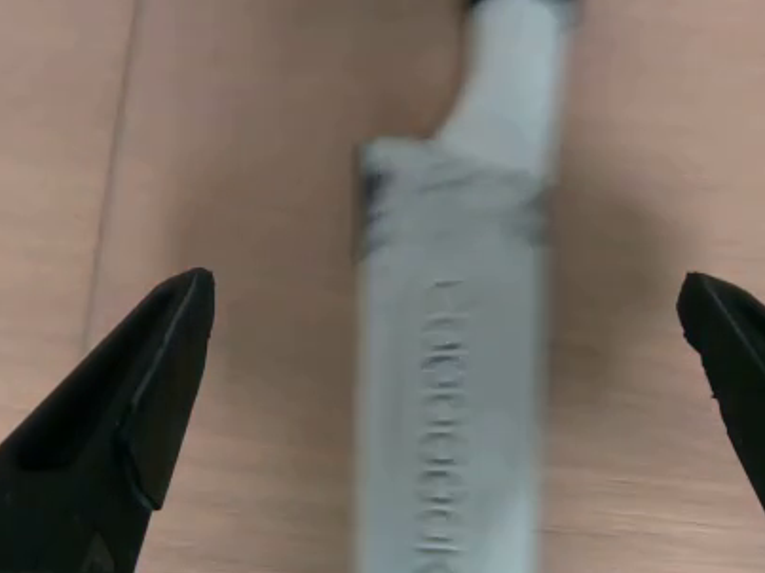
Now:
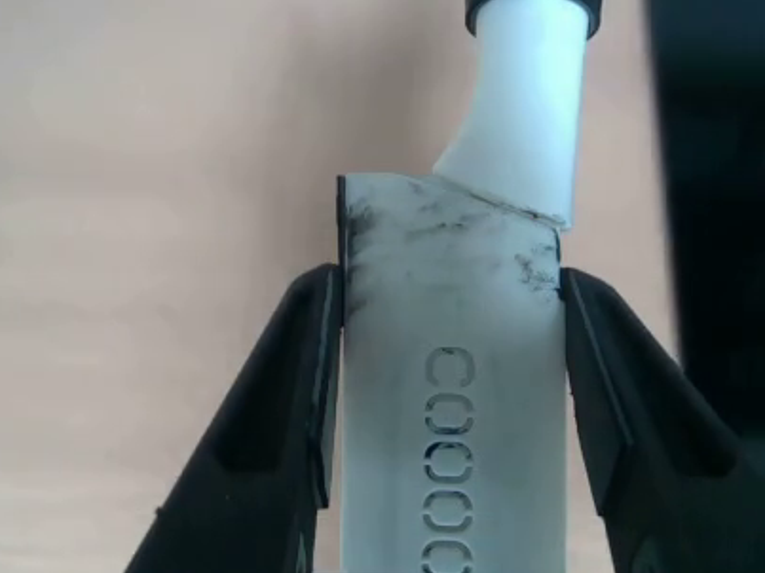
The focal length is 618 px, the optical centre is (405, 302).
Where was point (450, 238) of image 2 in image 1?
moved
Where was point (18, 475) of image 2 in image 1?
out of view
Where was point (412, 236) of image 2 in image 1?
moved
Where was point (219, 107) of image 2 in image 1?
out of view
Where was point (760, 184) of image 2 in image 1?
out of view
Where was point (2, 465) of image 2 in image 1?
out of view
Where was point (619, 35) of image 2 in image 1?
out of view
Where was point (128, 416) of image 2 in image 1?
out of view
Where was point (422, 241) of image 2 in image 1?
moved
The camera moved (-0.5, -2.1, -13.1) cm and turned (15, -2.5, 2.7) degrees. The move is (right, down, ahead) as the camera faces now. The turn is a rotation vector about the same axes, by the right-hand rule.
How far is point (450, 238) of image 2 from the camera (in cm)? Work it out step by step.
Same point in image 1: it moved, so can't triangulate
Depth ≈ 14.9 cm
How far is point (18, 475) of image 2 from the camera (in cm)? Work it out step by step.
Same point in image 1: out of view, so can't triangulate
Depth ≈ 30.2 cm
